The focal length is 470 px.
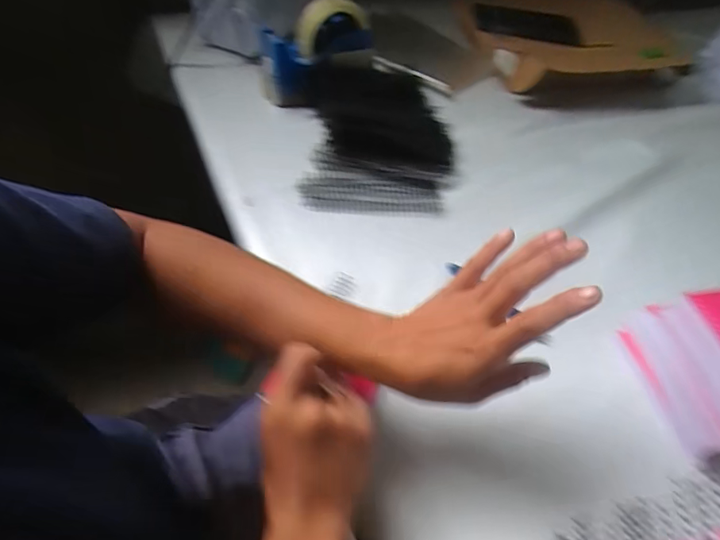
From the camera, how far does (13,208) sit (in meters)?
0.266

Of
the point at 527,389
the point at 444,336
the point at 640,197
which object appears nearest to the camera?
the point at 444,336

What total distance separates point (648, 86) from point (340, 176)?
598mm

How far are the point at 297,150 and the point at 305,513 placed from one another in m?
0.440

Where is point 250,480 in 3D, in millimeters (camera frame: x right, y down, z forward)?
(-109, 212, 483)

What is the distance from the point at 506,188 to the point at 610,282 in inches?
6.68

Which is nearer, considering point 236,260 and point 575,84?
point 236,260

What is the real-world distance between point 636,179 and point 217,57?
647 millimetres

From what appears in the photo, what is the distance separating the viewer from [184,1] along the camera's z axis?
731mm

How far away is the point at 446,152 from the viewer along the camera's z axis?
603 mm

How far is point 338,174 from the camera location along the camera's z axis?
1.891 feet

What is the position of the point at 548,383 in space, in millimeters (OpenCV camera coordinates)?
(184, 111, 441)

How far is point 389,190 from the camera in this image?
56.9 centimetres

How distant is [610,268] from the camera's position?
511mm

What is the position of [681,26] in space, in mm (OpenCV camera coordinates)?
(720, -545, 983)

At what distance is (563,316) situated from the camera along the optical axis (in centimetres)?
26.4

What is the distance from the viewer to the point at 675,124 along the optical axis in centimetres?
67.9

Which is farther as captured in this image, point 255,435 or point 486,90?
point 486,90

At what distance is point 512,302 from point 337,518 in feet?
0.558

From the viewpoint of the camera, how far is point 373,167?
0.583m

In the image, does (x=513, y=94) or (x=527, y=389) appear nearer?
(x=527, y=389)

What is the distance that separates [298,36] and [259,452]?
55.4 cm

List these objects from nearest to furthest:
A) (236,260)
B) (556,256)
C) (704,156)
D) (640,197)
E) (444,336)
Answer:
(556,256) → (444,336) → (236,260) → (640,197) → (704,156)
